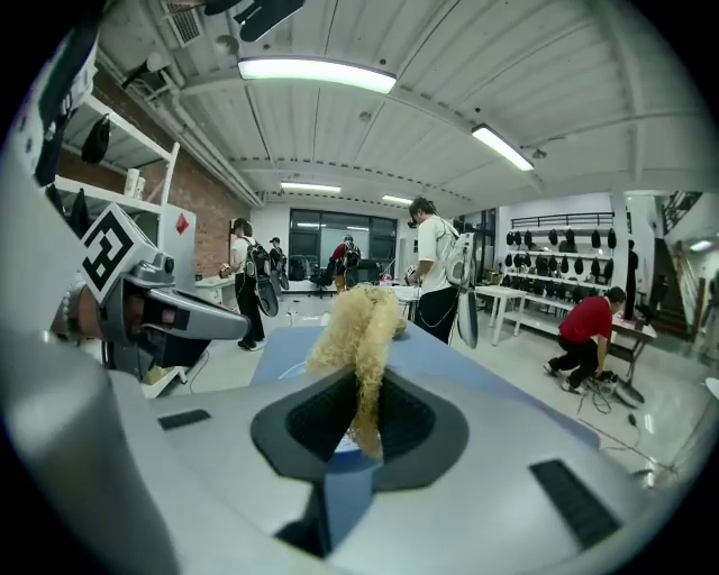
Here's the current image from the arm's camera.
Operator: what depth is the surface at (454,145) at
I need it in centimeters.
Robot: Maybe 189.7 centimeters.
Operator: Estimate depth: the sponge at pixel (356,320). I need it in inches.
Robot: I'd say 4.6 inches.
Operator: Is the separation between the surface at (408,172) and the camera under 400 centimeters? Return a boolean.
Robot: True
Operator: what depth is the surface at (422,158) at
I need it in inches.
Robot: It's roughly 95.0 inches from the lens.
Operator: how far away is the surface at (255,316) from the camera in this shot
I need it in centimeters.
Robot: 180.6 centimeters from the camera.
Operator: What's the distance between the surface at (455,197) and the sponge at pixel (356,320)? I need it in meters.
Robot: roughly 4.711 meters
